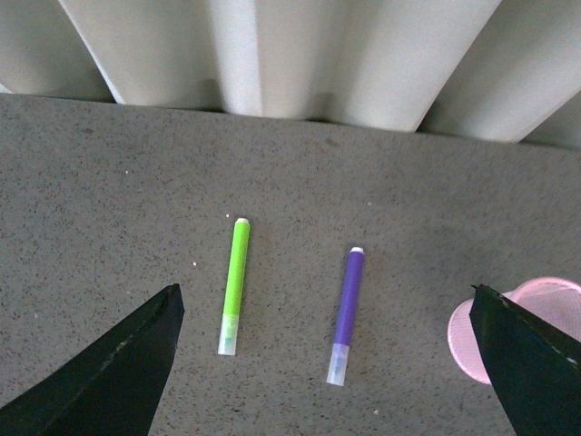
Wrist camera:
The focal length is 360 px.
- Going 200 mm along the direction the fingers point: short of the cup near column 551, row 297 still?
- nope
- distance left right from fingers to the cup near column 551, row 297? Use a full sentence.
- To be in line with the cup near column 551, row 297, the fingertips should slide 18.5 cm right.
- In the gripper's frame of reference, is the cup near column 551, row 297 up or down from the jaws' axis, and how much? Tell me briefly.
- Move the gripper 11.1 cm down.
